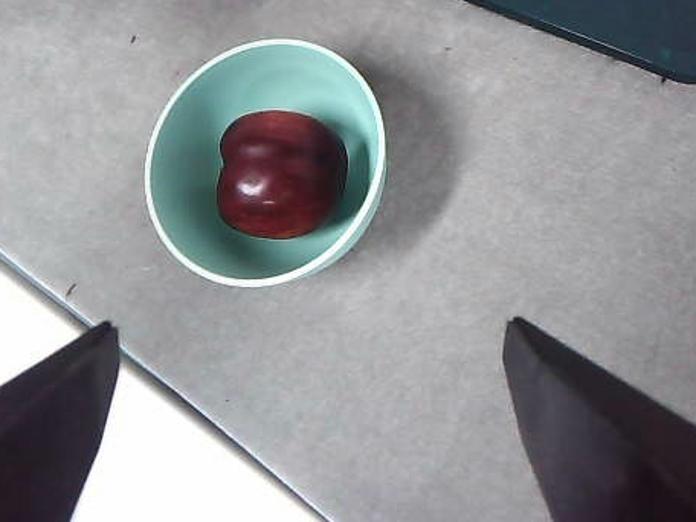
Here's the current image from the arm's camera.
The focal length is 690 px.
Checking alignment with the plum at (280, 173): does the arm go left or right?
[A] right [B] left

B

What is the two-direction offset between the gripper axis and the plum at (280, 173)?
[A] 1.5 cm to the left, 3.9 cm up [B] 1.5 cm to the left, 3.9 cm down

B

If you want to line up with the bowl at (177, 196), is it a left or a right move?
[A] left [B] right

A

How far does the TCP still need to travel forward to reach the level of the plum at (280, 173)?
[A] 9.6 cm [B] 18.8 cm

B

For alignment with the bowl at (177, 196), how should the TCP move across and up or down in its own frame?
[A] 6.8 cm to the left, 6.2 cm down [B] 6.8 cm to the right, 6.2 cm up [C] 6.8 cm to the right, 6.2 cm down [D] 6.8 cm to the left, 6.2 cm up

A

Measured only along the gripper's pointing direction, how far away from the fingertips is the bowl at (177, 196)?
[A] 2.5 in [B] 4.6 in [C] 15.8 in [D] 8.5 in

D

